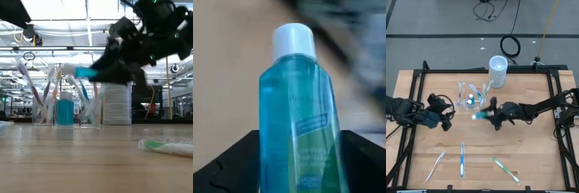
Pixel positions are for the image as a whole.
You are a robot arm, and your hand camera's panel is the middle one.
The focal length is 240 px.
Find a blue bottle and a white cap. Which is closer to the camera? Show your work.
Blue bottle: at (294, 175), depth ≈ 8.8 cm
White cap: at (294, 42), depth ≈ 11.6 cm
Comparison: 8.8 < 11.6
Closer: blue bottle
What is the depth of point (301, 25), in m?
0.123
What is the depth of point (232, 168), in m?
0.069
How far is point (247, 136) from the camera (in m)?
0.096
